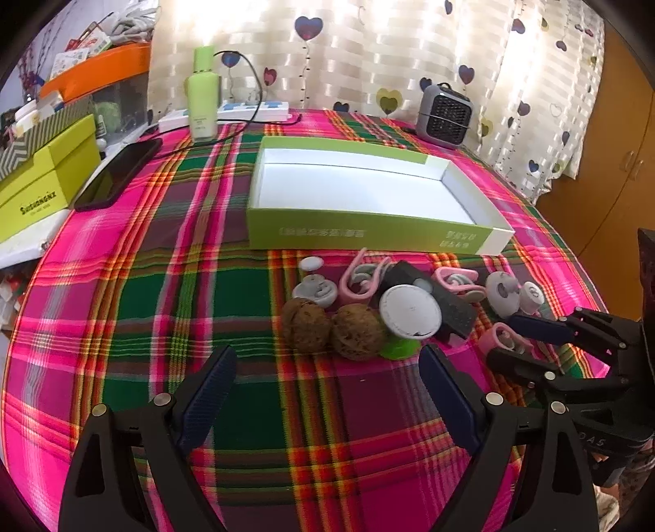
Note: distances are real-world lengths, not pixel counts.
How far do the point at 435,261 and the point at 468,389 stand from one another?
14.1 cm

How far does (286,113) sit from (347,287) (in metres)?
0.386

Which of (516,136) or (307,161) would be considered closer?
(307,161)

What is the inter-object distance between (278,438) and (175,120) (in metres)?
0.504

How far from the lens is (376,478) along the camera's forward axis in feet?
0.304

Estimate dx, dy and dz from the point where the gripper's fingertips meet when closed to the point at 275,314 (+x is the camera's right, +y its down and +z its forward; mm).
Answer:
(-31, -13, 16)

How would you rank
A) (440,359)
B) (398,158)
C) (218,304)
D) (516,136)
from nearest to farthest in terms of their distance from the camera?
(440,359) → (218,304) → (398,158) → (516,136)

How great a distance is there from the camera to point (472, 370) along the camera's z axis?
0.137 meters

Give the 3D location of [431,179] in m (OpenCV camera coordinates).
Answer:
(0.141, -0.134, 0.302)

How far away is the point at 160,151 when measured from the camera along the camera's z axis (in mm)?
279

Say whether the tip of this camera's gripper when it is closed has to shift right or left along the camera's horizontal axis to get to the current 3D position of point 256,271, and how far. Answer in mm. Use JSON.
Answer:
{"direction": "left", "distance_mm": 47}

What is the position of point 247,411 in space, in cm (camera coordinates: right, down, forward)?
(-4.0, 6.6, 10.8)

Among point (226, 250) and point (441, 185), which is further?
point (441, 185)

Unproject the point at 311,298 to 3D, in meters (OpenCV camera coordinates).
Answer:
(-0.009, 0.011, 0.140)

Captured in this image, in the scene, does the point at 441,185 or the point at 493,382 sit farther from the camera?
the point at 441,185

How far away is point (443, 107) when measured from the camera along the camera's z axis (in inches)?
14.82

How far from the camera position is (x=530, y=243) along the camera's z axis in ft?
0.836

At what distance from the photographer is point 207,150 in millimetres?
281

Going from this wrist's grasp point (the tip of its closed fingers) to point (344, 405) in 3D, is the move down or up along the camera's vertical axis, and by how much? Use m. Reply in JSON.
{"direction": "down", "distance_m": 0.030}

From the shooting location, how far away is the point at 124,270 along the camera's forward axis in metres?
0.146

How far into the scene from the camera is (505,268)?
21.0 centimetres

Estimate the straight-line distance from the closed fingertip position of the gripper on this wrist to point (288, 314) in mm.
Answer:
28

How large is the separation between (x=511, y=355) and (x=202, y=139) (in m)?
0.434

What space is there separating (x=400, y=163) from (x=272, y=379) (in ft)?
0.917

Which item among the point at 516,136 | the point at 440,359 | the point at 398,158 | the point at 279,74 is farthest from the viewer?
the point at 516,136

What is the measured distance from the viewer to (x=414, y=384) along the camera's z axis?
0.421 feet

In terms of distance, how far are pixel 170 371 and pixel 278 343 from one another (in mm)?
65
